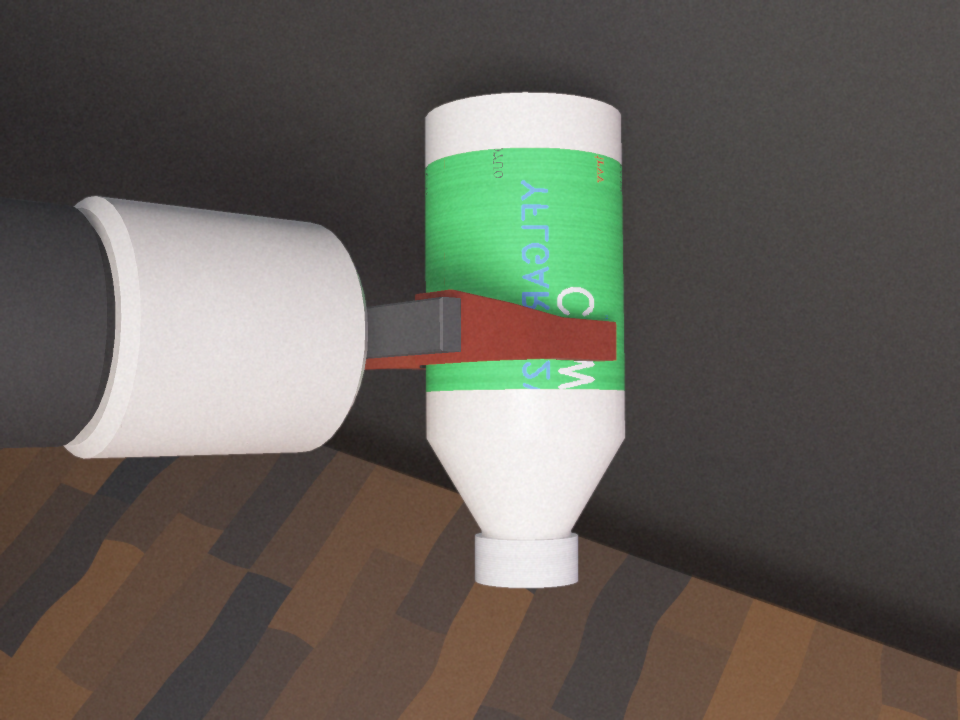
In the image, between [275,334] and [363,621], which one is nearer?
[275,334]

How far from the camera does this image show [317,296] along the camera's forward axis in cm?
25.6

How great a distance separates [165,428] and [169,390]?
0.01 meters

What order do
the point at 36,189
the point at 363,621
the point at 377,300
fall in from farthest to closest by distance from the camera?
the point at 36,189 → the point at 377,300 → the point at 363,621

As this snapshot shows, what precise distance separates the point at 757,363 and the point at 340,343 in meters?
0.23

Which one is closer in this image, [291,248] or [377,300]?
[291,248]

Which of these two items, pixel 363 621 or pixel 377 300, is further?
pixel 377 300

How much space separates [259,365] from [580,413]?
0.10 meters

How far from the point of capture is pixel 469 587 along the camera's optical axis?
0.51 meters

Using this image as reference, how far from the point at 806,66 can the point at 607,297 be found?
88 mm

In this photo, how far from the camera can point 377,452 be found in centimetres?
70.1

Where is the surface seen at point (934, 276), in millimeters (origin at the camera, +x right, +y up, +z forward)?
(144, 26, 360)

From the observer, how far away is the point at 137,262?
9.06 inches

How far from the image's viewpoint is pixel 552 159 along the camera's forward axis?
309mm

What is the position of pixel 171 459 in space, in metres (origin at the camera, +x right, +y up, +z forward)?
(-0.166, -0.053, 0.610)

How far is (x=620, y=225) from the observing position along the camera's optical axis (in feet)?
1.07

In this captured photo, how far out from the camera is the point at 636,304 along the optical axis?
0.45 meters

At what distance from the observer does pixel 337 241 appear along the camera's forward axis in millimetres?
271

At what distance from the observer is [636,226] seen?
41.5 centimetres

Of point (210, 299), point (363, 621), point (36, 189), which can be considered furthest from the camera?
point (36, 189)

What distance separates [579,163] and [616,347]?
52 millimetres

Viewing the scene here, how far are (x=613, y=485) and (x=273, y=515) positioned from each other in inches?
6.75

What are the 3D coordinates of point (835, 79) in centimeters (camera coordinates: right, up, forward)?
(10.1, 8.0, 32.3)
